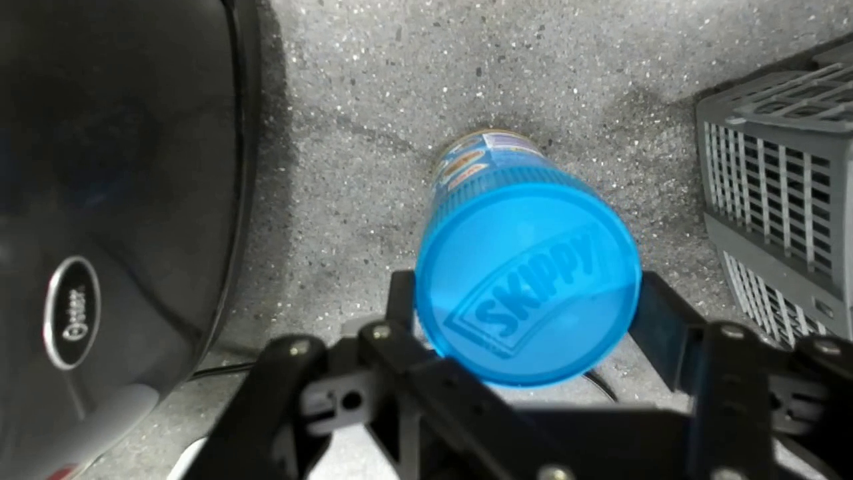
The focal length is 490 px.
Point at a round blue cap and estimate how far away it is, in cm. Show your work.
Pixel: (528, 274)
Endpoints: (528, 183), (528, 387)
Span in pixels = 387 - 183 = 204 px
Physical span ≈ 7.1 cm
Depth = focal length * physical span / span in pixels = 490 * 7.1 / 204 = 17.1 cm
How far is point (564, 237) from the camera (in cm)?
15.6
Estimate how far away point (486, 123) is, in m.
0.274
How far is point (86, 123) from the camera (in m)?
0.155
